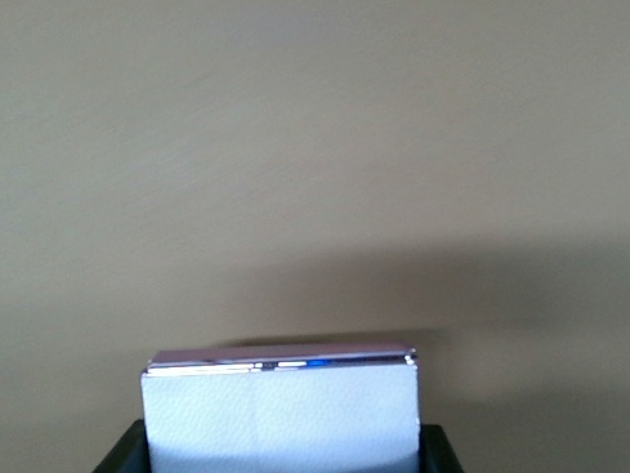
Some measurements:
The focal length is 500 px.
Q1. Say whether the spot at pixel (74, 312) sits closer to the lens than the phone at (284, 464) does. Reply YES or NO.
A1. NO

